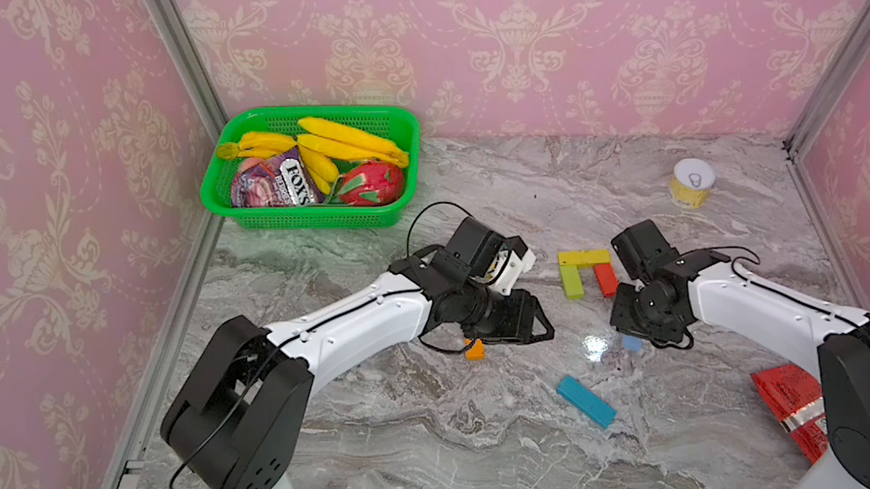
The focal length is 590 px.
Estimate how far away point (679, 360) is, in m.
0.935
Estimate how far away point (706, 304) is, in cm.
64.8
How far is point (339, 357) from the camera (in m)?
0.524
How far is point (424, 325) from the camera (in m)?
0.630
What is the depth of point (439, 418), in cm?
88.0
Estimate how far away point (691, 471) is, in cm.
82.9
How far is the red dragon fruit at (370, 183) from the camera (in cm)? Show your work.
Edge pixels: (335, 183), (406, 183)
Actual size ≈ 12.6 cm
Size in pixels = 406 - 335 = 71 px
Distance from the camera = focal length × actual size / size in pixels = 590 × 12.6 / 71 = 104.7 cm
